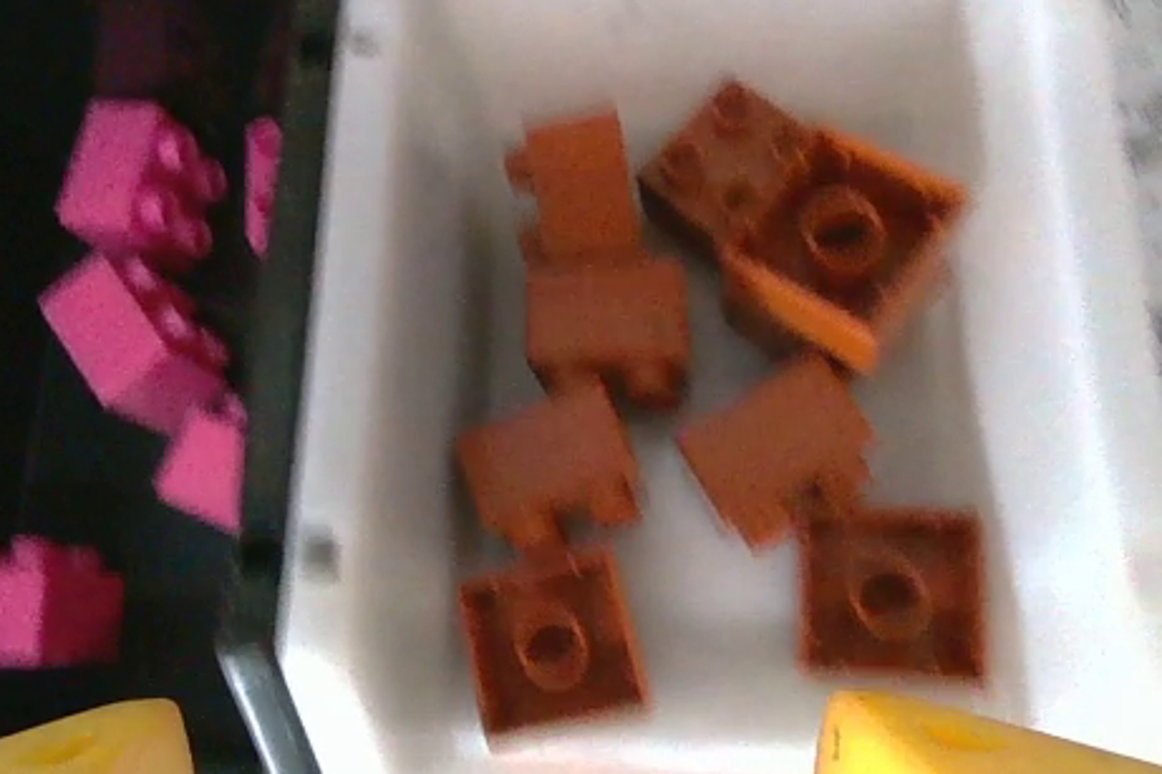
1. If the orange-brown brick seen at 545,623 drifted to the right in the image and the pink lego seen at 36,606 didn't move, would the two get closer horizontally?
no
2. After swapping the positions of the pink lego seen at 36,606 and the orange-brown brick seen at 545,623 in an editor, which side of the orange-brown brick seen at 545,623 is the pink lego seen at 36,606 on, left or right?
right
